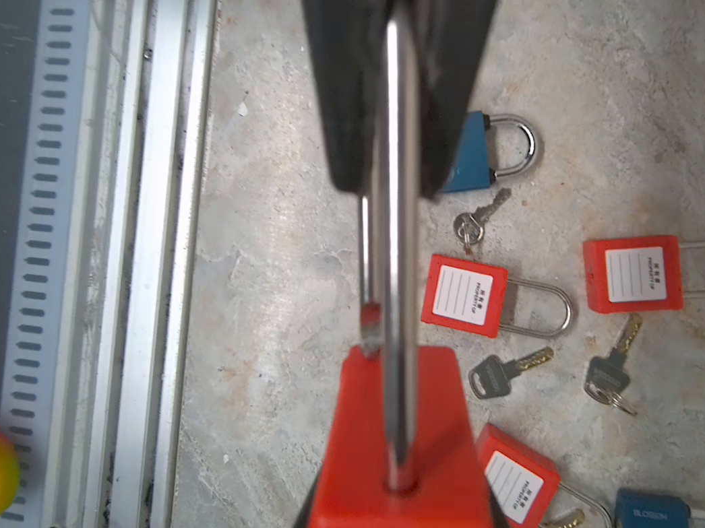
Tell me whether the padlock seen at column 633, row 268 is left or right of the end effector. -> right
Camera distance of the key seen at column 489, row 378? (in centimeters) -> 27.8
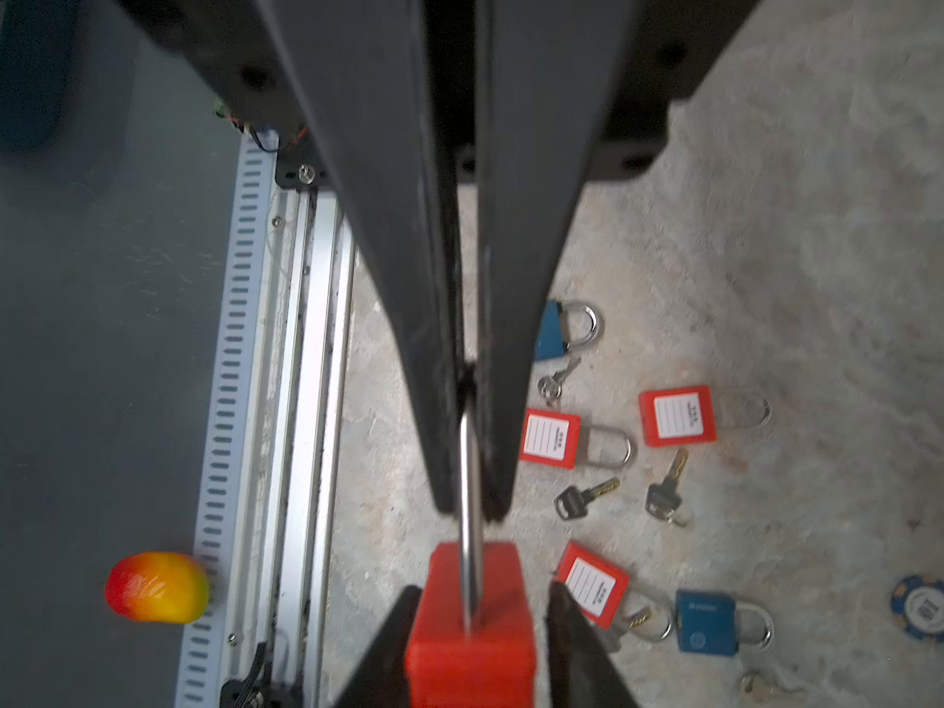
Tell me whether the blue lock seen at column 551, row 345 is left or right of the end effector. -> right
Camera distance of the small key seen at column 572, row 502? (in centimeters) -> 31.2
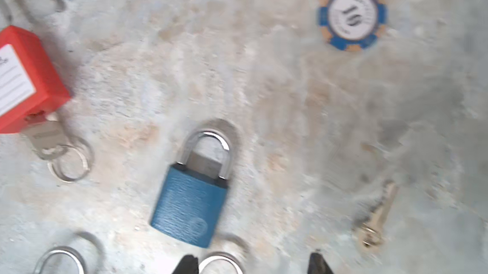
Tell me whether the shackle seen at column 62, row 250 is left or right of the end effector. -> left
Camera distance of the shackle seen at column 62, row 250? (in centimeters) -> 16.8
